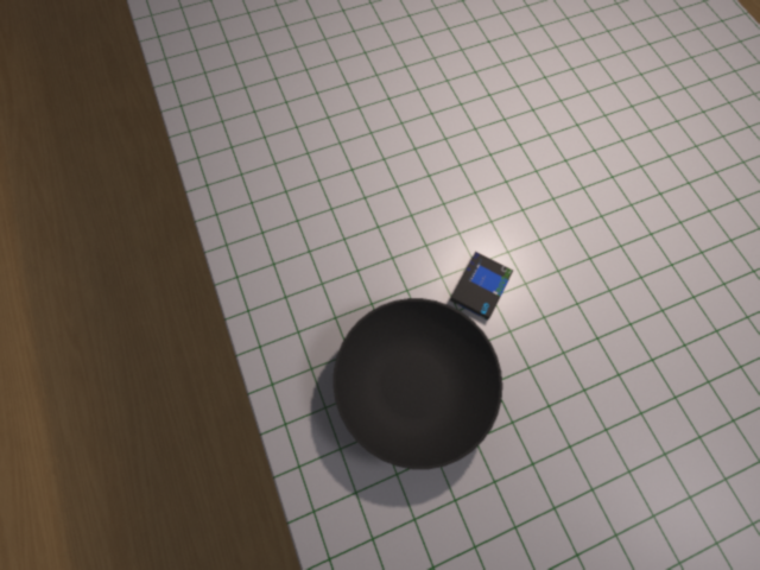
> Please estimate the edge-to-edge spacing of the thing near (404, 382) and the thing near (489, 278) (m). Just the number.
0.034
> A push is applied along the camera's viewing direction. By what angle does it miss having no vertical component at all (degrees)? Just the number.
69
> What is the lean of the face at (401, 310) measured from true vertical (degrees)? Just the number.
32
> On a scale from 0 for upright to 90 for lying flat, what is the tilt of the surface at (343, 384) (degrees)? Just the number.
33
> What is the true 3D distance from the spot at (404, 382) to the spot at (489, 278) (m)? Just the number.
0.159
